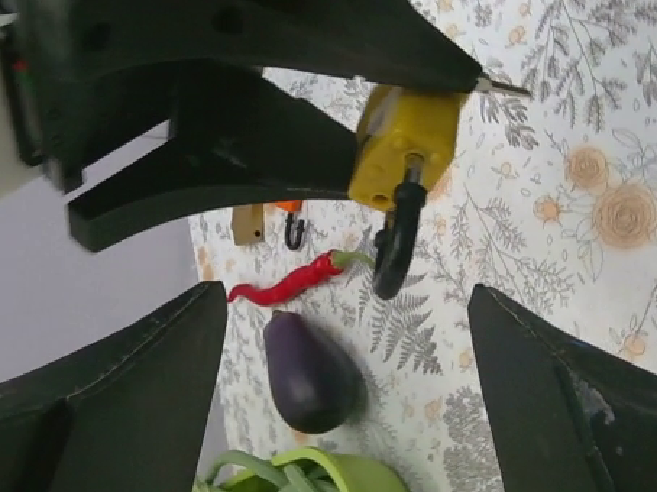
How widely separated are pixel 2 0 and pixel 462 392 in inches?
15.17

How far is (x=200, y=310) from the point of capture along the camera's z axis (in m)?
0.13

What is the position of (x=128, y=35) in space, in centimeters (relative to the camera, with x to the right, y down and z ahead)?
(-4.8, -5.0, 13.5)

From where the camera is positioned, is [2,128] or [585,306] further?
[585,306]

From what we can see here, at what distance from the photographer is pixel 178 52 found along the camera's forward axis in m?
0.15

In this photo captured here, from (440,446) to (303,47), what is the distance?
38.2 centimetres

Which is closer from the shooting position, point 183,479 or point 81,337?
point 183,479

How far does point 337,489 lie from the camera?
44.8 cm

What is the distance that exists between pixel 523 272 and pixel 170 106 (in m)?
0.29

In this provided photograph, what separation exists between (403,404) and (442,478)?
0.07 m

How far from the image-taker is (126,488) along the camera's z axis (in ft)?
0.28

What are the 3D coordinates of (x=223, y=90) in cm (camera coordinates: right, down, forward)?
(-4.0, -5.9, 21.6)

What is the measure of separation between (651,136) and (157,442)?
335 millimetres

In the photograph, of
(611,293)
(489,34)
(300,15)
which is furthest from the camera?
(489,34)

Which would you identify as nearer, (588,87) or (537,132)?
(588,87)

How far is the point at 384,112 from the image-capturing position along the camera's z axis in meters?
0.18

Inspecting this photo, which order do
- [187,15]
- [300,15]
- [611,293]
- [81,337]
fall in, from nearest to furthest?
[187,15] → [300,15] → [611,293] → [81,337]

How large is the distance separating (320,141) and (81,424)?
163mm

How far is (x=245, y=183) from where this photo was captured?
20.1 centimetres

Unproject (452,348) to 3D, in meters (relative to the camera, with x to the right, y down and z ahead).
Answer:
(0.099, 0.081, 0.451)

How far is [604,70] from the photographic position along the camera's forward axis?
0.35 m

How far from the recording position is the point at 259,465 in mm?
509

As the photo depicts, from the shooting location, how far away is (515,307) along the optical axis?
0.12 meters
